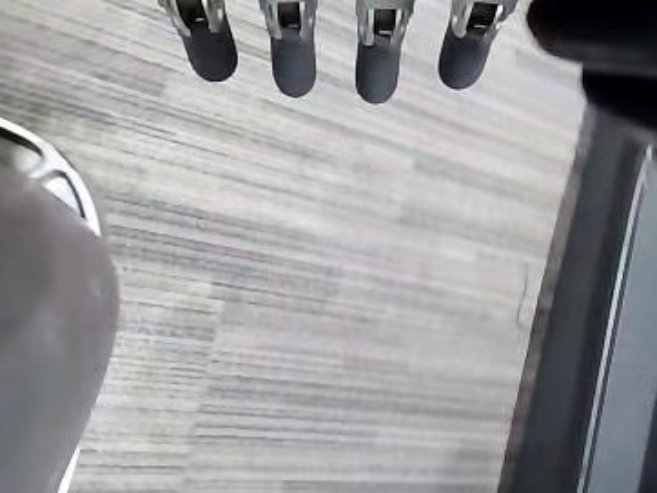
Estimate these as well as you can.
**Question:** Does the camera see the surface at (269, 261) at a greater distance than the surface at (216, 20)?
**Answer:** yep

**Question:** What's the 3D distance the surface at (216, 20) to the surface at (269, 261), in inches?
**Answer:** around 19.9 inches

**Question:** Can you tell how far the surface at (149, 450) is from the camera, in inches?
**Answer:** around 23.9 inches

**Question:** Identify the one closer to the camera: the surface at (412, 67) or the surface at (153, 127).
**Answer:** the surface at (153, 127)

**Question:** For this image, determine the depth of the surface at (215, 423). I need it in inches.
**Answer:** around 24.9 inches

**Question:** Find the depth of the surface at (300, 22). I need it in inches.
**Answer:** around 5.8 inches

